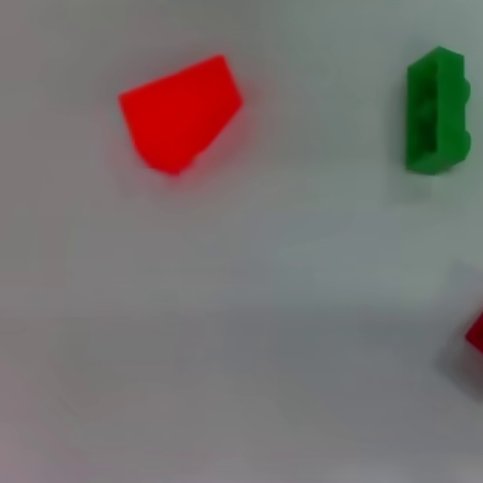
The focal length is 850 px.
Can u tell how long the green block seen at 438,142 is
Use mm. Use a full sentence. The actual length of the green block seen at 438,142 is close to 33 millimeters.
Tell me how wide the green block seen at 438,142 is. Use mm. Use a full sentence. The physical width of the green block seen at 438,142 comes out to 16 millimeters.
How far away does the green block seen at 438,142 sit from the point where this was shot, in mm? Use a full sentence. In camera coordinates, the green block seen at 438,142 has a depth of 219 millimeters.
